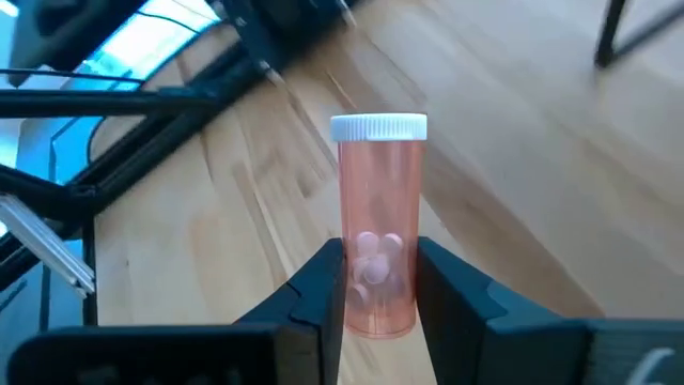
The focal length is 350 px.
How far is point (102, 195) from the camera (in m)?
0.428
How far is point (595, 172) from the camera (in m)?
0.226
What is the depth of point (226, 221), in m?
0.344
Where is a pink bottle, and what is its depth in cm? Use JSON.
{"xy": [378, 230], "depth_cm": 9.5}
